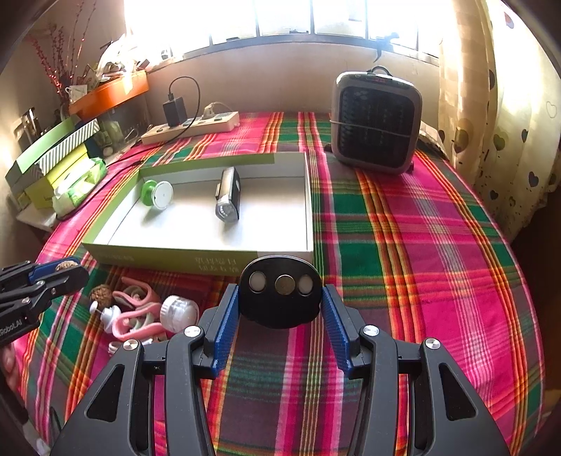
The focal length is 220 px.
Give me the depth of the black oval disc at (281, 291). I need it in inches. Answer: approximately 4.4 inches
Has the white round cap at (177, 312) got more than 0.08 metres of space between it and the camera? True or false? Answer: true
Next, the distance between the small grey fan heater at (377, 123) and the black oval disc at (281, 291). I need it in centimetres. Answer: approximately 22.6 centimetres
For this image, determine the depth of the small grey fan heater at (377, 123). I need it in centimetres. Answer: approximately 21.5 centimetres
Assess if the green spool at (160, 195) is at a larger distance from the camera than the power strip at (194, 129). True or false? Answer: false
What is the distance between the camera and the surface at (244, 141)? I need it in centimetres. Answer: approximately 35.9 centimetres
